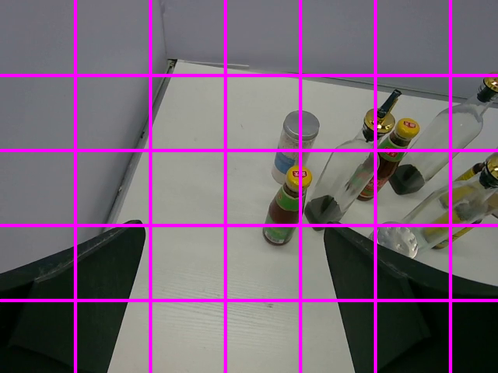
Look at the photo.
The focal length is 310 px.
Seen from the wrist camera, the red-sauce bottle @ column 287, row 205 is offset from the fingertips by 6 cm to the right.
